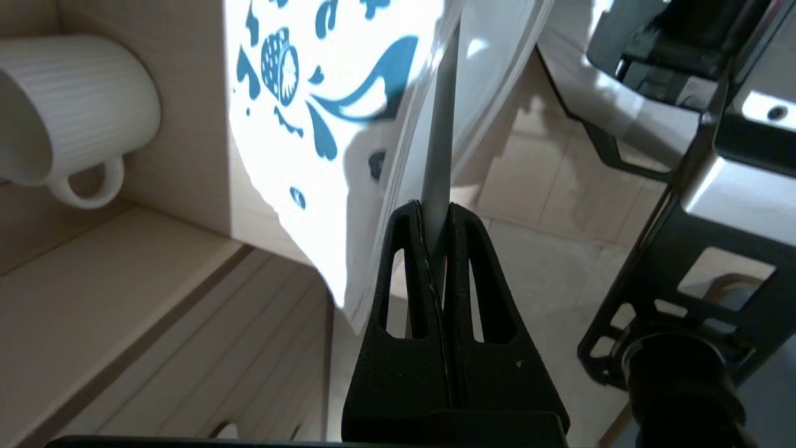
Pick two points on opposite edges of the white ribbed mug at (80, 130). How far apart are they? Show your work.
Actual size ~ 12.7 cm
Edge pixels: (80, 35), (80, 208)
Apparent size = 208 - 35 = 173 px
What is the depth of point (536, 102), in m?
0.921
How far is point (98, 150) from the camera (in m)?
0.291
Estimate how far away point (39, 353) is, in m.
0.256
